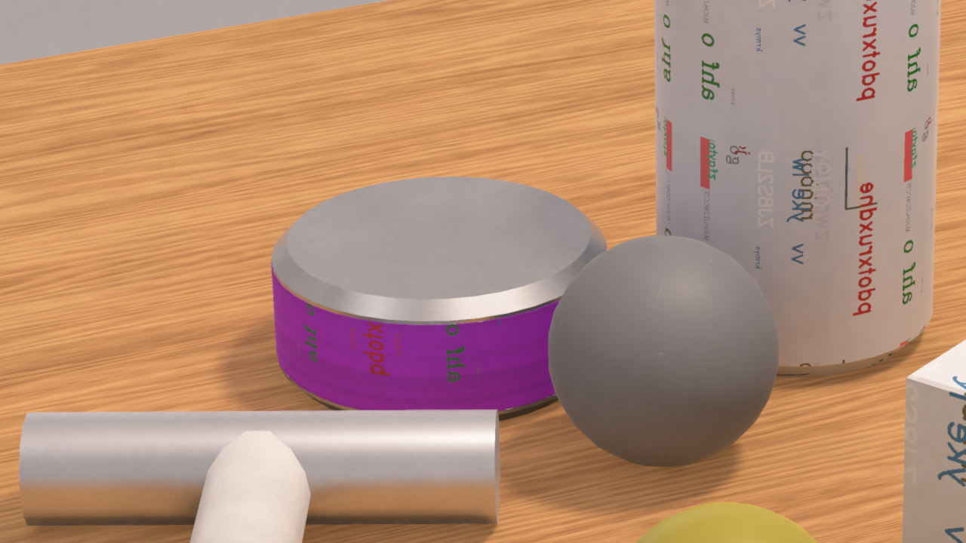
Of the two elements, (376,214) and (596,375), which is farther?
(376,214)

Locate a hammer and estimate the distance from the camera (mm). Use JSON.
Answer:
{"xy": [259, 470], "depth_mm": 793}

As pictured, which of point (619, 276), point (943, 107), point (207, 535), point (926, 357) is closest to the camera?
point (207, 535)

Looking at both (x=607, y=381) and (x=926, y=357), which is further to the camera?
(x=926, y=357)

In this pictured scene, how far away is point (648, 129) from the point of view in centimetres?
104.0

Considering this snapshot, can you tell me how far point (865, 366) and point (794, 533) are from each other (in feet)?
0.596

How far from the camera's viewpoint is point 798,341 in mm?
875

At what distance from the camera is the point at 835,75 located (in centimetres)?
84.6

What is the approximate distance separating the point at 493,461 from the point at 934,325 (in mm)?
160

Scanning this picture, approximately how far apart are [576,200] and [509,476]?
0.550 feet

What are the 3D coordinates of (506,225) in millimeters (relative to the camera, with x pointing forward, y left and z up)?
(890, -6, 12)

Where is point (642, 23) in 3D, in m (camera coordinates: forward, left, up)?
(1.122, -0.051, 0.079)

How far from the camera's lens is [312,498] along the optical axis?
0.808 meters

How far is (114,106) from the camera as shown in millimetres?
1069

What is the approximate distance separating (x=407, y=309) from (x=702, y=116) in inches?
3.42

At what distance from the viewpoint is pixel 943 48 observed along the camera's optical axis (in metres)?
1.094

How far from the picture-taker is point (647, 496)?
830 millimetres

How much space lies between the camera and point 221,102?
42.13 inches

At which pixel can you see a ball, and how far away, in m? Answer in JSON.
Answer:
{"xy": [663, 351], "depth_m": 0.810}
